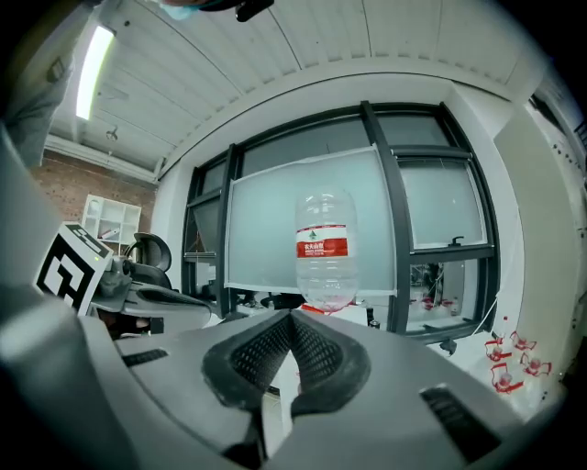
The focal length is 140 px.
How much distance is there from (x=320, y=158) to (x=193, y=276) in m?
2.25

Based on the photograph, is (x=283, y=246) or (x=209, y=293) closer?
(x=283, y=246)

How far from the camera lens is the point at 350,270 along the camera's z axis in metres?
0.42

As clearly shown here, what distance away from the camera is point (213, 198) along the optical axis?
1.58m

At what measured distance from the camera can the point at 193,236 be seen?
5.821ft

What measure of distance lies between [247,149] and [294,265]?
1.59 m

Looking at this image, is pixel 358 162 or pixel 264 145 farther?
pixel 264 145

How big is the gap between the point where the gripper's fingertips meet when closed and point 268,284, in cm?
118.6

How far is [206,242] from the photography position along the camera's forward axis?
1.64 m

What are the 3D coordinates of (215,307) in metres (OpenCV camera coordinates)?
(-0.864, 0.759, 1.326)

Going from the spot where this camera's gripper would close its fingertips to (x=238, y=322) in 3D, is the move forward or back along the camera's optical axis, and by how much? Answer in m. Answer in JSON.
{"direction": "back", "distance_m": 0.022}

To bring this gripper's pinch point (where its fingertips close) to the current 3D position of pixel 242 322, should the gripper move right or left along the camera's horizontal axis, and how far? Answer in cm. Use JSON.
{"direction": "left", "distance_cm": 2.9}

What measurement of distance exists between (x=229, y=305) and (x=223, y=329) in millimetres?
1618

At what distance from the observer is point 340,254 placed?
16.02 inches

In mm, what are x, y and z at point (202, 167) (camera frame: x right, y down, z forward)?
(-1481, -1163, 1850)

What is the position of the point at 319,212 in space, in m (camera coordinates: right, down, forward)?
(0.085, -0.089, 0.449)

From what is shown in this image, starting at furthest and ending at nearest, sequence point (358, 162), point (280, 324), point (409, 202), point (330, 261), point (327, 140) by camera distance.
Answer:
point (327, 140) > point (358, 162) > point (409, 202) > point (330, 261) > point (280, 324)

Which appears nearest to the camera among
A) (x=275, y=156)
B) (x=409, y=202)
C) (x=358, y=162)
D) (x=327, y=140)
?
(x=409, y=202)

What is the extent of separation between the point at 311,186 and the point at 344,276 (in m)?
0.92

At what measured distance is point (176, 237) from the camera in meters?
1.61

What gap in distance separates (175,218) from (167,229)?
20.9 cm

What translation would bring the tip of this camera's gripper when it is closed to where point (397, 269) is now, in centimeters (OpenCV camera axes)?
(69.0, 14.4, 67.2)

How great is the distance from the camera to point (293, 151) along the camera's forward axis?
1323 mm

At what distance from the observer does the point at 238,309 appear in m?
1.42

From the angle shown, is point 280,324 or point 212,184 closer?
point 280,324

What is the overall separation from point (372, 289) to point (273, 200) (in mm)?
1119

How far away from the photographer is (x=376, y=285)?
89.3 centimetres
